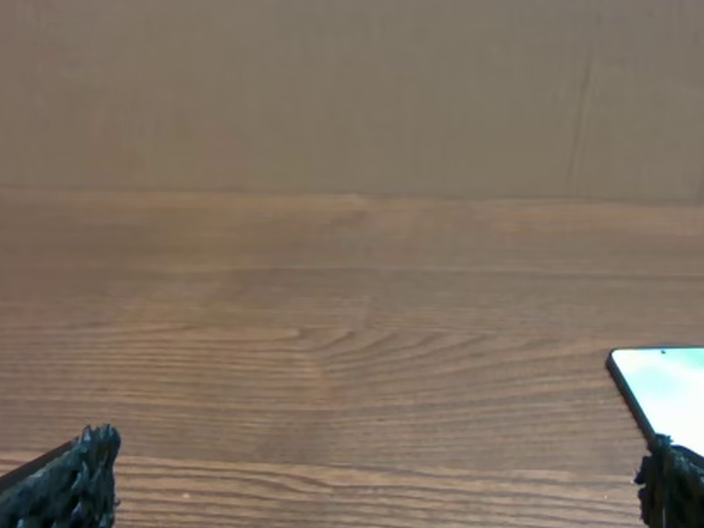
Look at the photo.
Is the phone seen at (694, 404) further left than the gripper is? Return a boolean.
false
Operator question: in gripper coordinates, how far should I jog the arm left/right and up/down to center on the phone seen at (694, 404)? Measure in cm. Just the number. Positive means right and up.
18.3, -14.3
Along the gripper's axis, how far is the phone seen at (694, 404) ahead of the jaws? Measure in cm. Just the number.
18.9
